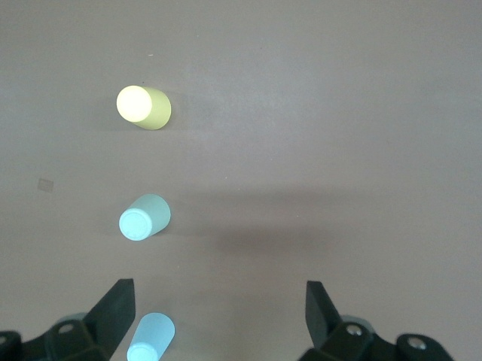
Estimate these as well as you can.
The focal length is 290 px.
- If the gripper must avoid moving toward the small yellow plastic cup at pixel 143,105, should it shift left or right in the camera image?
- right
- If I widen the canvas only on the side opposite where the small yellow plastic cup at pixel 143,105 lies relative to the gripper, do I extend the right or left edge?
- right
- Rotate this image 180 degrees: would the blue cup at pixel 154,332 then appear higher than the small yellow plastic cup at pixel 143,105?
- yes
